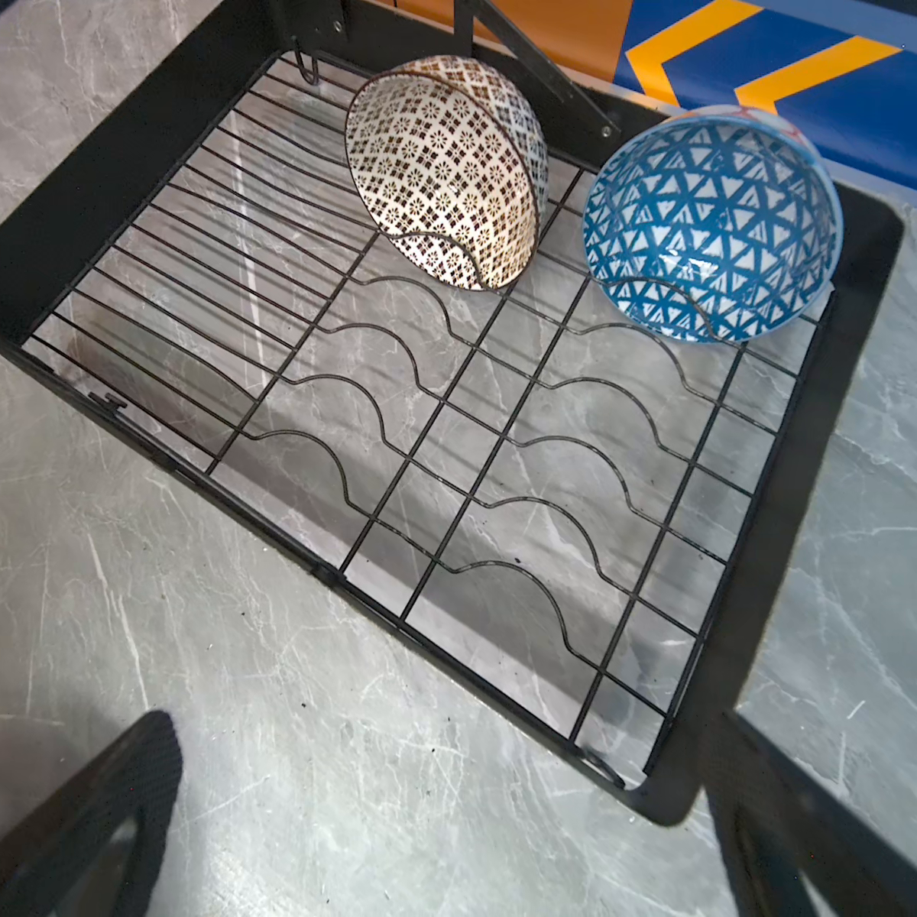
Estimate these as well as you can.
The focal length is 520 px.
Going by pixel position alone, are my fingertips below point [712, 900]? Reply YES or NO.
NO.
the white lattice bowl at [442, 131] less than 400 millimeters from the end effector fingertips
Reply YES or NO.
YES.
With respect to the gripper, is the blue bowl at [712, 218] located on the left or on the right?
From what I can see, right.
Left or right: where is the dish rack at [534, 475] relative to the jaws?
It's right for the dish rack at [534, 475].
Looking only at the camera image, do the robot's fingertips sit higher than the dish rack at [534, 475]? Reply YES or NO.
NO.
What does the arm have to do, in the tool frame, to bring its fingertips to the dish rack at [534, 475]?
The fingertips will meet the dish rack at [534, 475] after a gripper-frame move of 5.1 centimeters right, 5.6 centimeters down and 18.5 centimeters forward.
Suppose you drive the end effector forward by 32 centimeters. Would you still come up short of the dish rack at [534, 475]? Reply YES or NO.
NO.
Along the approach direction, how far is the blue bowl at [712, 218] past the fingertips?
I'd say 24.5 centimeters.
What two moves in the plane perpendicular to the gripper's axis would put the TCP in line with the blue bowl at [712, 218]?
It's 15.1 centimeters right and 6.3 centimeters up in the gripper's frame.
